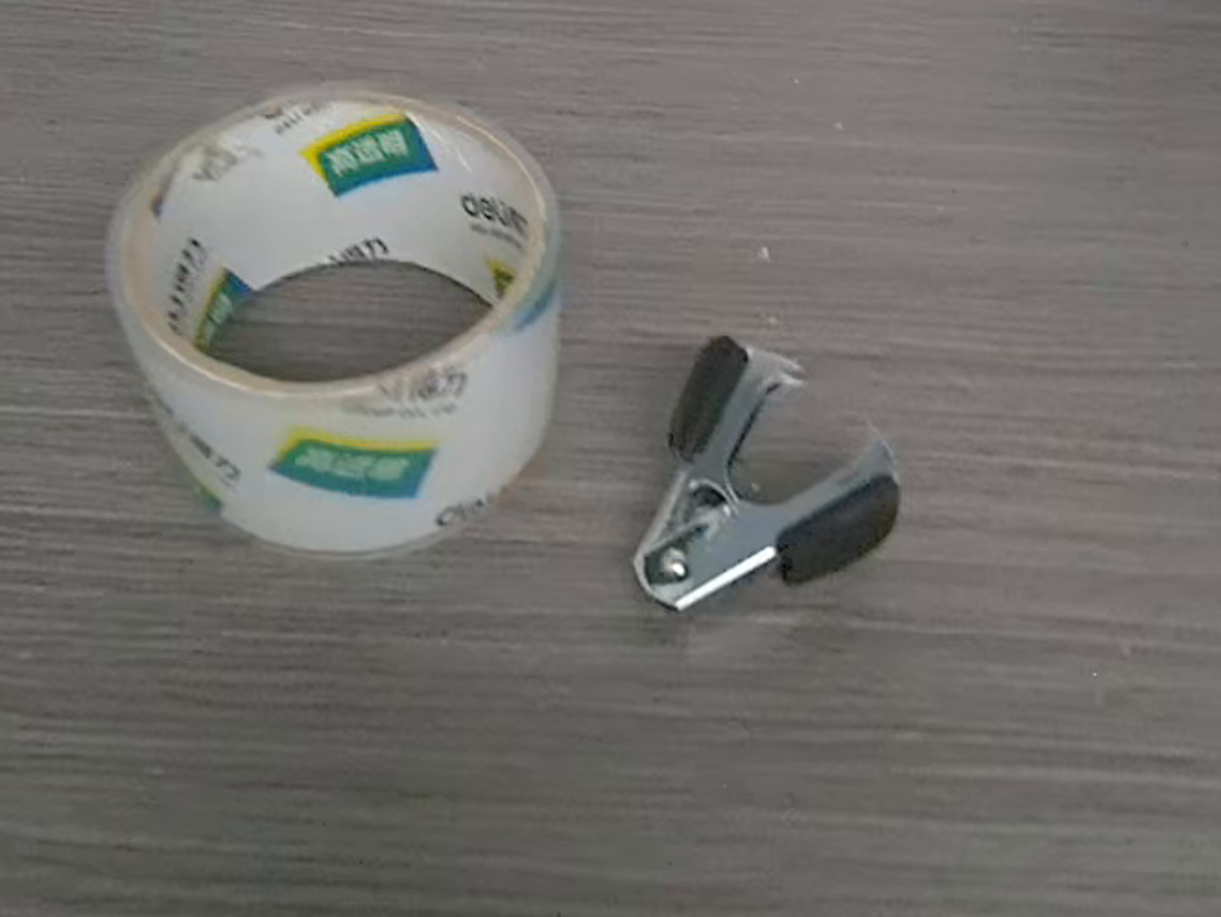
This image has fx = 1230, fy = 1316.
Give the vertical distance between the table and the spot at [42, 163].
0.0 cm.
